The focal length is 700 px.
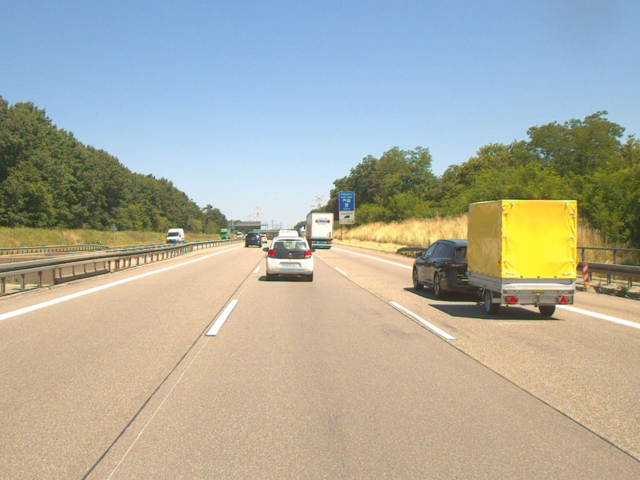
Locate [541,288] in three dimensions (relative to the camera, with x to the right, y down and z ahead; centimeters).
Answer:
(392, 81, 1260)

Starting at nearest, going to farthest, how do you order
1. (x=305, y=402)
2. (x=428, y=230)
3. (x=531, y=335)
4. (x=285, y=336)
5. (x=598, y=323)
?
(x=305, y=402) → (x=285, y=336) → (x=531, y=335) → (x=598, y=323) → (x=428, y=230)

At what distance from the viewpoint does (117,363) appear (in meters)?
8.27

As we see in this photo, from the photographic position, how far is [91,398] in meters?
6.45

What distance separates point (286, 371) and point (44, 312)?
736cm

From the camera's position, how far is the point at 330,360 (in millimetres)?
8779

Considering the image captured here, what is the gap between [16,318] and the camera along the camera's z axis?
12.5m

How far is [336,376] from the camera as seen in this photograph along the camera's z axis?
25.5ft

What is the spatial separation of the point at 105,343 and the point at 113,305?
5.38 m

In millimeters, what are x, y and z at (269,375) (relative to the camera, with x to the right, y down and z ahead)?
(-557, 1423, 7776)

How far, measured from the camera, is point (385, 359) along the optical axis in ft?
29.3

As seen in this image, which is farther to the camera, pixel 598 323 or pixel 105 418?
pixel 598 323

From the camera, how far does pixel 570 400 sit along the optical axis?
6822 millimetres

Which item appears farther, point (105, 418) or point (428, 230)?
point (428, 230)

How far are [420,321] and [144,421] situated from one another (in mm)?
8209

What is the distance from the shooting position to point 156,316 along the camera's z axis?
13049 millimetres

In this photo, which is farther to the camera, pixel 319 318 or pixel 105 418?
pixel 319 318

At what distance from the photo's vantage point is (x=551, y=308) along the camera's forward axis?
12.5m

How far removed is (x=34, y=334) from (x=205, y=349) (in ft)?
10.1

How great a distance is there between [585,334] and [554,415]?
5903 mm

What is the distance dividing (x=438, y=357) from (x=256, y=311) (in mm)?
5973

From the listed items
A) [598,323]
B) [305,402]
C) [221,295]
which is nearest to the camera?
[305,402]

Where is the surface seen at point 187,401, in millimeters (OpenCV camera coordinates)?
(-1234, 1423, 6506)
